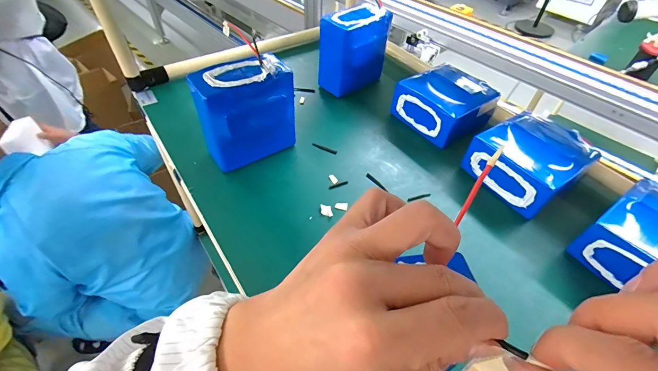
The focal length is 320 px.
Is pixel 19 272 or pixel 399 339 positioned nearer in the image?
pixel 399 339

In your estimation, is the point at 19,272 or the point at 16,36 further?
the point at 16,36

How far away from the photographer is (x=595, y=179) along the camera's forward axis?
521 mm

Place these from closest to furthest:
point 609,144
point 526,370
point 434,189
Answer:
point 526,370
point 434,189
point 609,144

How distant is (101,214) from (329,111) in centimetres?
64.2

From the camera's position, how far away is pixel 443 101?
0.58 metres

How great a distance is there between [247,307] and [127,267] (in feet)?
2.83

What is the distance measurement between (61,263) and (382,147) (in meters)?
0.76

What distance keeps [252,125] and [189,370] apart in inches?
15.44

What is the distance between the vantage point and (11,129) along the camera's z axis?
0.86 metres

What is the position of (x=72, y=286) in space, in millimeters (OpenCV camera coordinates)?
(-650, 256, 822)

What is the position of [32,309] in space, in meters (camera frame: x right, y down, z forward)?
(-0.737, 0.308, 0.807)

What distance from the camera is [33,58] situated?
115.5 cm

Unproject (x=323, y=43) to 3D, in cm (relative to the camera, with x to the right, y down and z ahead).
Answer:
(-1.1, -28.2, 64.5)

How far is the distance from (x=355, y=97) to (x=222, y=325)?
0.64 meters

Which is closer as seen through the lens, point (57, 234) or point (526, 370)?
point (526, 370)

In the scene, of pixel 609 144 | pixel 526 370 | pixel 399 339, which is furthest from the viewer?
pixel 609 144

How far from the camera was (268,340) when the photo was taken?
163 millimetres

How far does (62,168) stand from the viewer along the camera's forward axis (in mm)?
791

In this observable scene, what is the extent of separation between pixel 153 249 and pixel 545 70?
1.51 metres

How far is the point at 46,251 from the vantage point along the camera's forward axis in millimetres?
724

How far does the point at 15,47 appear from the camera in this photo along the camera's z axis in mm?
1075

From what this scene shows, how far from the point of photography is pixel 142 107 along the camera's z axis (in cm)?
67.5
